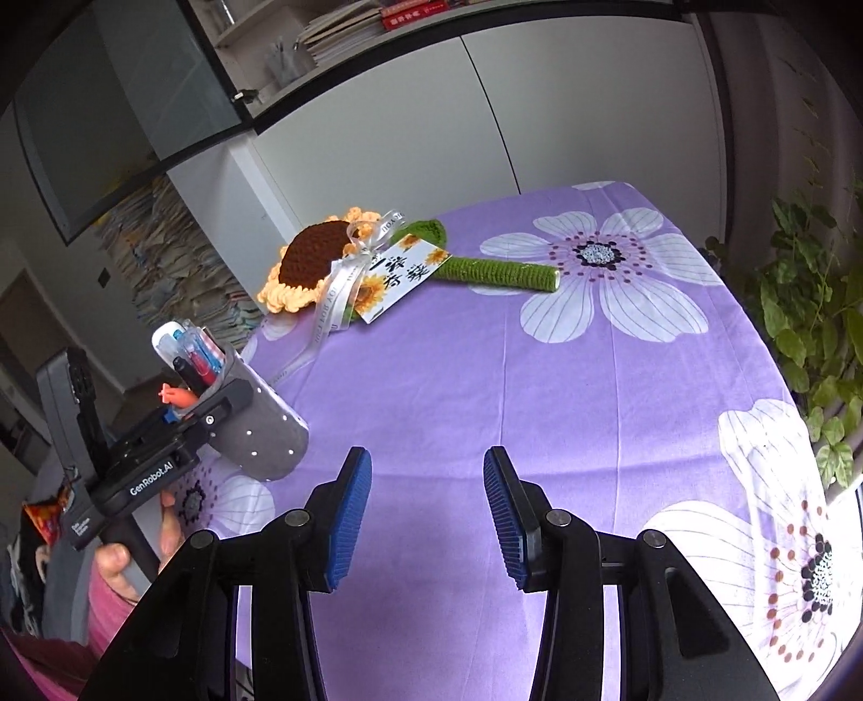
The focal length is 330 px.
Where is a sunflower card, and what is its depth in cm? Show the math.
Position in the image: (409, 261)
Endpoints: (354, 304), (431, 243)
Apparent size = √((431 - 354)² + (304 - 243)²) = 98 px
Actual size ≈ 10.6 cm
Distance from the camera = focal length × actual size / apparent size = 330 × 10.6 / 98 = 35.7 cm
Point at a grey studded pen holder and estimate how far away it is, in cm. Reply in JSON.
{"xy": [265, 439], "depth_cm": 22.0}
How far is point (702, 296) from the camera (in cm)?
20.0
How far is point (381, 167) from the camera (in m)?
0.623
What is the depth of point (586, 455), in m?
0.167
